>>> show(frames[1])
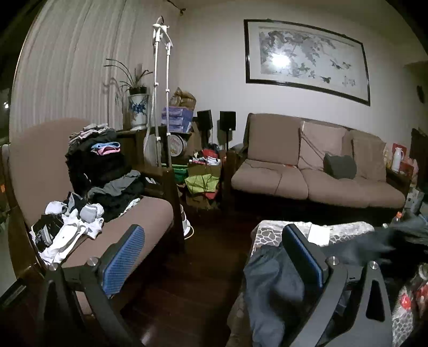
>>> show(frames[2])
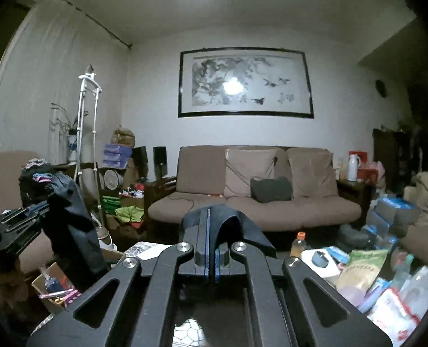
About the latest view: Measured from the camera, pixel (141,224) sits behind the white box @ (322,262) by 41.4 in.
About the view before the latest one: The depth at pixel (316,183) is 45.3 in.
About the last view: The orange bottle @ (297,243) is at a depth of 22.4 in.
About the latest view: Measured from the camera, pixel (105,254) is 17.1 in away.
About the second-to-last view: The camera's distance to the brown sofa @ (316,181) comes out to 46.0 in.
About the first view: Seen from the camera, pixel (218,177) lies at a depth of 57.1 in.
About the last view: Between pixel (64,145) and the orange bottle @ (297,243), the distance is 75.8 in.
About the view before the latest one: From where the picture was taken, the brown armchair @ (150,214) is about 28.2 in away.
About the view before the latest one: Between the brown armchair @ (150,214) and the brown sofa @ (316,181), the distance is 48.1 in.
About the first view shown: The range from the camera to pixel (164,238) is 31.1 in.
